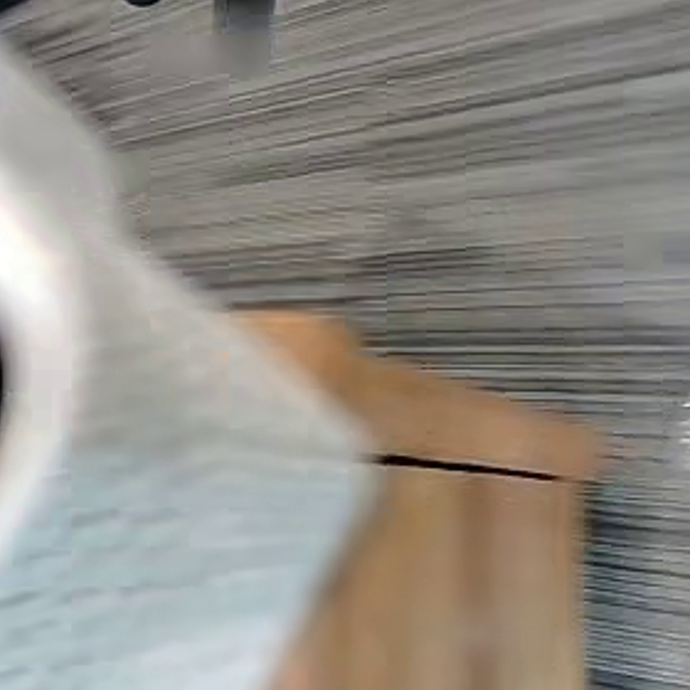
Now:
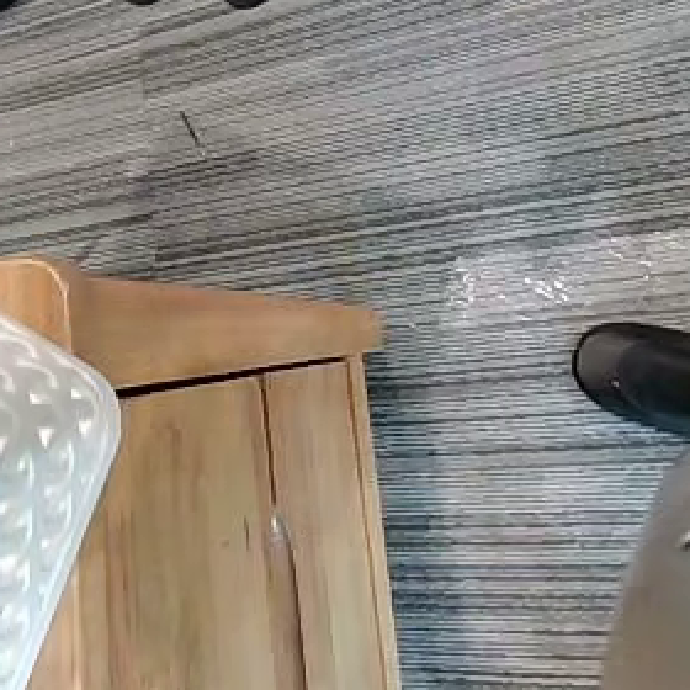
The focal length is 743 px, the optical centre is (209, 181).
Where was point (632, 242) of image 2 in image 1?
out of view
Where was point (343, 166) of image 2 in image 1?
[578, 276]
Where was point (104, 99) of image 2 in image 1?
[328, 182]
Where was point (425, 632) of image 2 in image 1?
out of view
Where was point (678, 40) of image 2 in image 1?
out of view
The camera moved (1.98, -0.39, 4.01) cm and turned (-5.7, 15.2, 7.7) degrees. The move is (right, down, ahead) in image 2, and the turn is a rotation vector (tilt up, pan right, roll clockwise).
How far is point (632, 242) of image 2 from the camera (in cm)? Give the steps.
Same point in image 1: out of view, so can't triangulate
Depth ~ 58.3 cm
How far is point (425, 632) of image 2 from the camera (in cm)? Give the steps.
Same point in image 1: out of view, so can't triangulate
Depth ~ 61.6 cm
